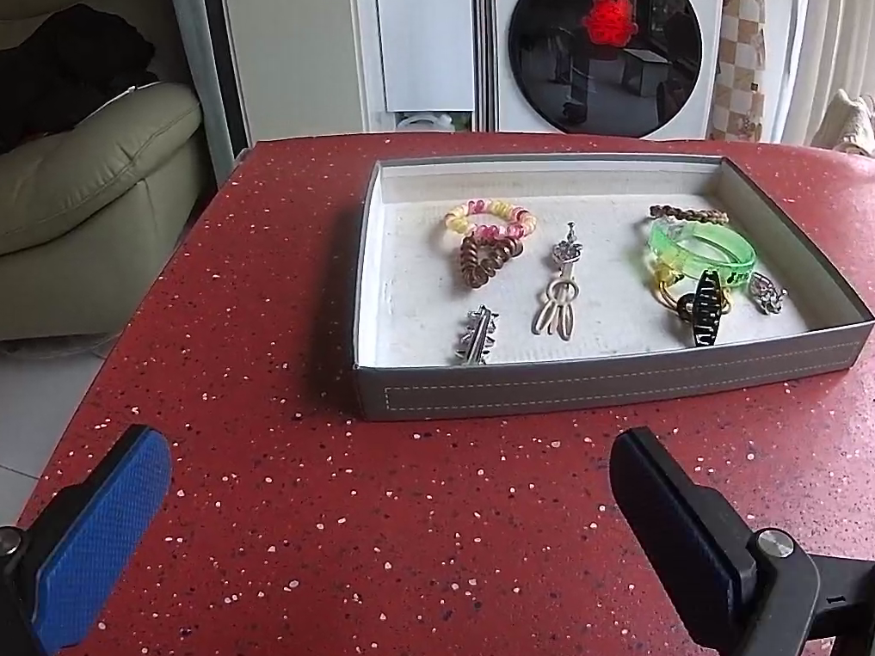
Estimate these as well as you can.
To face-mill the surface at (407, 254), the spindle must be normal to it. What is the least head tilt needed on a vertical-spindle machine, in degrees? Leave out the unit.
1
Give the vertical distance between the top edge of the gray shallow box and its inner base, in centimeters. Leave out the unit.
3.2
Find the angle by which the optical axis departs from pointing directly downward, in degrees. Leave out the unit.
48
